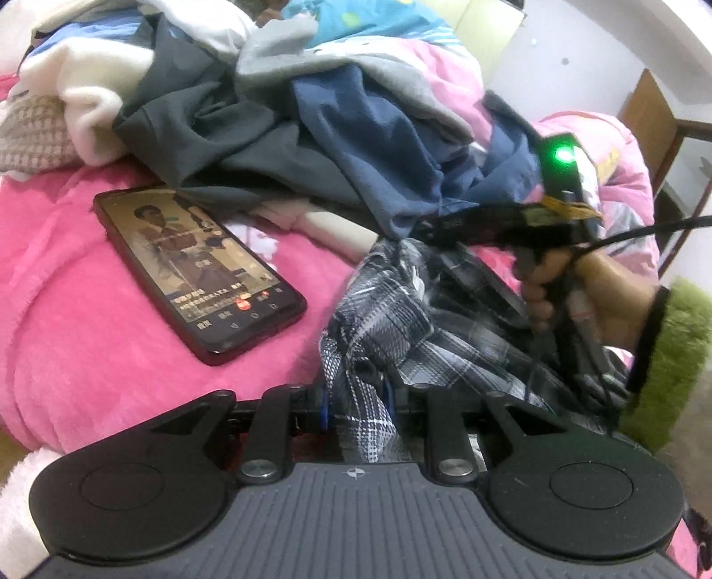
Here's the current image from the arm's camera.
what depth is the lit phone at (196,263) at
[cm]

Roughly 17.3cm.

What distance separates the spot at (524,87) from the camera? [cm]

Roughly 195.5cm.

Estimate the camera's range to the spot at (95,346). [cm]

Roughly 11.1cm.

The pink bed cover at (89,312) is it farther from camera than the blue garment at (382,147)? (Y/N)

N.

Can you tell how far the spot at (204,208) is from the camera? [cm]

Roughly 21.0cm.

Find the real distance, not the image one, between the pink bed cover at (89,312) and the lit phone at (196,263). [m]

Roughly 0.069m.

